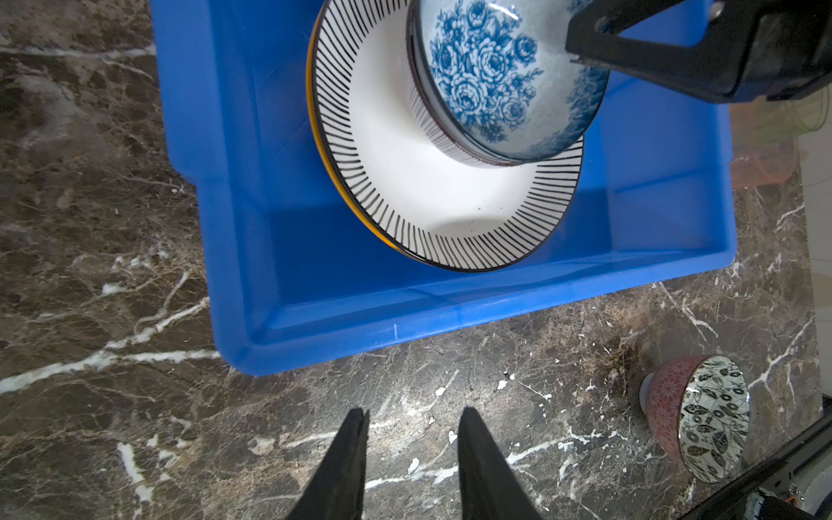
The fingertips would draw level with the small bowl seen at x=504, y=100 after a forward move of 0.160 m.
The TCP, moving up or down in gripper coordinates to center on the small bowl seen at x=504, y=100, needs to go 0.090 m up.
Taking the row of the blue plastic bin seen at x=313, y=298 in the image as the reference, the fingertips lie below it.
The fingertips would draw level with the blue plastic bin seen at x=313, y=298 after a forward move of 0.119 m.
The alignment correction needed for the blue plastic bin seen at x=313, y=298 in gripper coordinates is 0.070 m to the left and 0.032 m down.
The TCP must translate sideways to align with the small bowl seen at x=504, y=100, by 0.065 m to the right.
